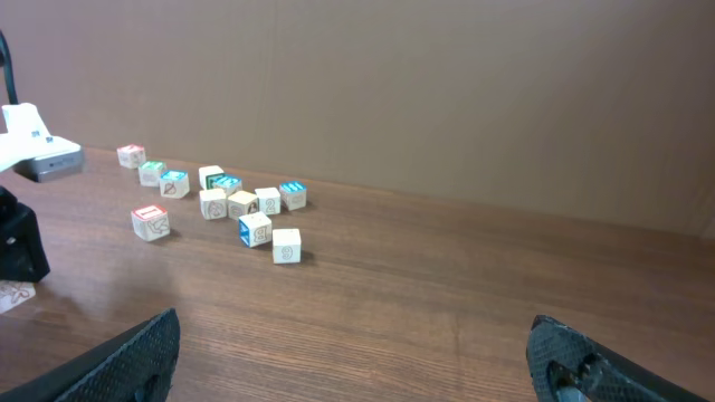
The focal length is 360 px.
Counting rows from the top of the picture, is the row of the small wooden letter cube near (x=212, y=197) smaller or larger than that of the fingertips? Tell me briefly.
The row number is smaller for the small wooden letter cube near (x=212, y=197).
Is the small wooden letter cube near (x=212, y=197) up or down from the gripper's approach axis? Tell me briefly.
It's down.
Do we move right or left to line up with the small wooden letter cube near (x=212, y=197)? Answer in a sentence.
For alignment with the small wooden letter cube near (x=212, y=197), the direction of travel is left.
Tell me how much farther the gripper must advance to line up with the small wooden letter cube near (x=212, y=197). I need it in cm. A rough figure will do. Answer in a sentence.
Moving straight along its axis, the tool tip reaches the level of the small wooden letter cube near (x=212, y=197) after 37cm.
